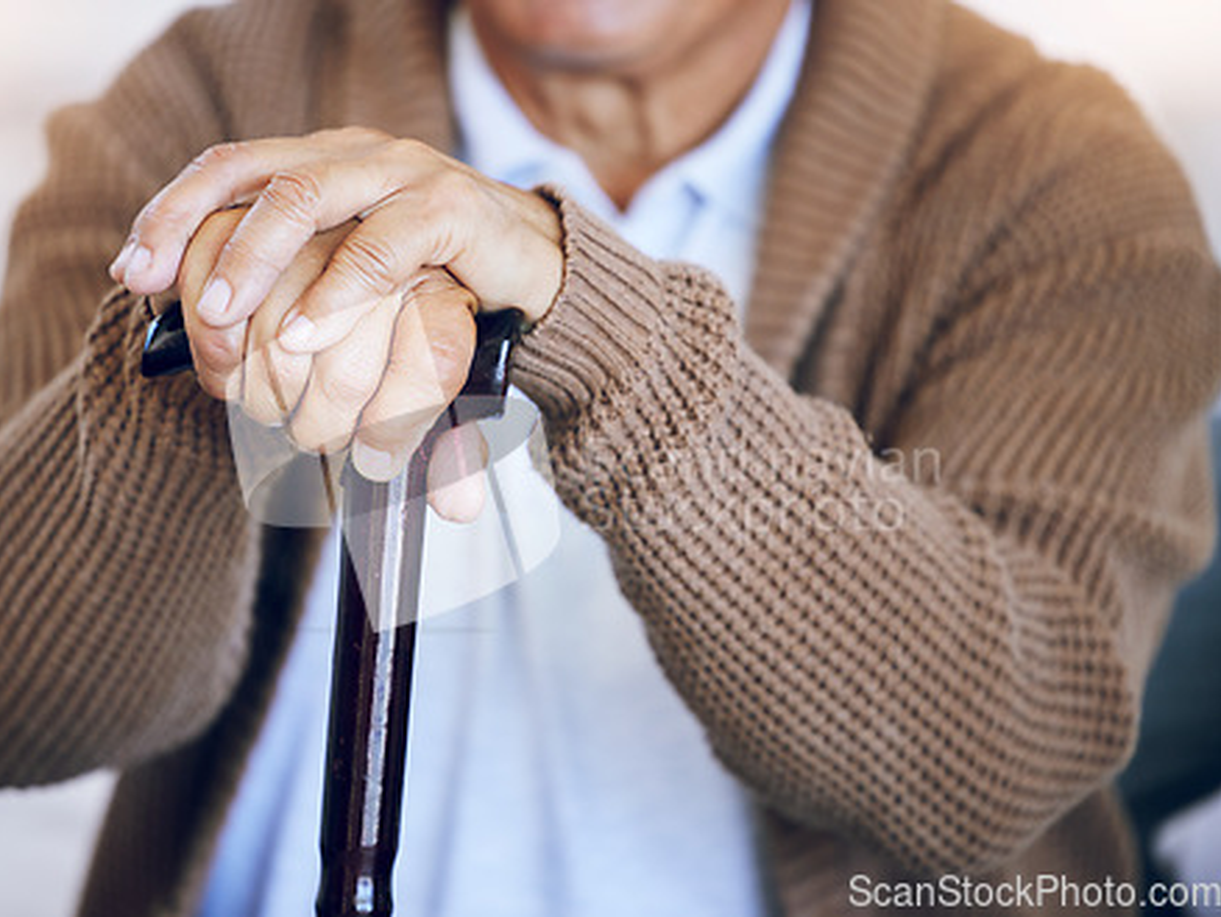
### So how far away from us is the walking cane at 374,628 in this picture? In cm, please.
I'd say 65.4 centimeters.

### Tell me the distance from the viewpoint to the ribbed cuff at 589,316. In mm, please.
About 720 millimeters from the camera.

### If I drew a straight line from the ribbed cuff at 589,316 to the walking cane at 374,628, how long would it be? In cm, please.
Around 14.4 centimeters, point to point.

